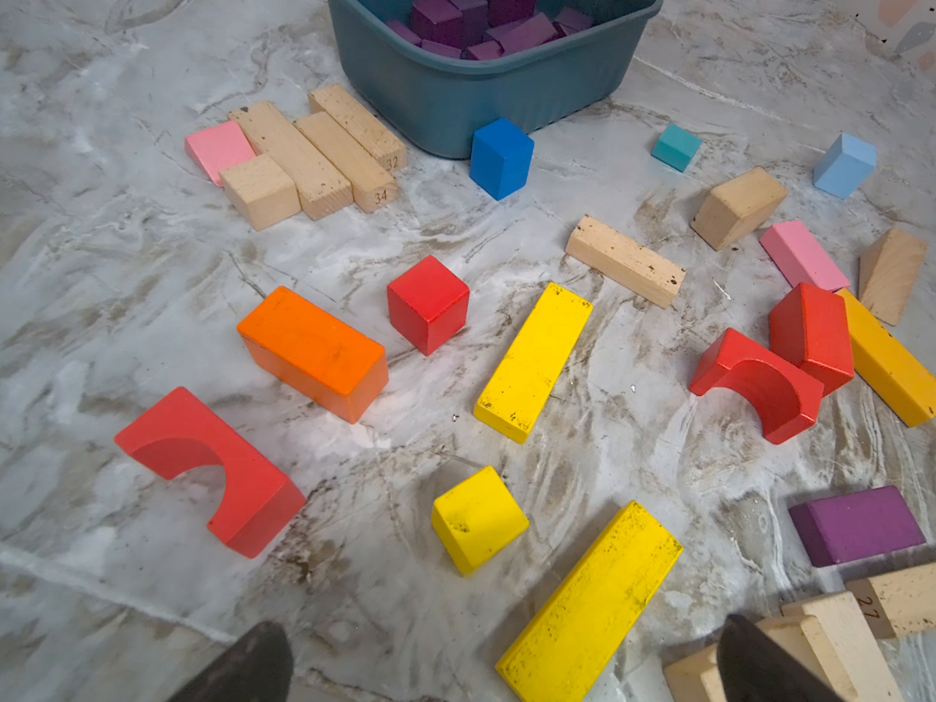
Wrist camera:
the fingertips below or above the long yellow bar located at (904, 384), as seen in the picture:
Below
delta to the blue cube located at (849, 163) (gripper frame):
Right 0.28 m, up 0.09 m, forward 0.32 m
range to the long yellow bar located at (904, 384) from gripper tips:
0.29 m
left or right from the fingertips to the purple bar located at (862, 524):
Right
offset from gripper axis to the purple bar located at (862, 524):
Right 0.17 m, down 0.06 m
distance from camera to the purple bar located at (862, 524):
0.21 m
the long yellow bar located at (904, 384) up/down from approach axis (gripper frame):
Down 0.02 m
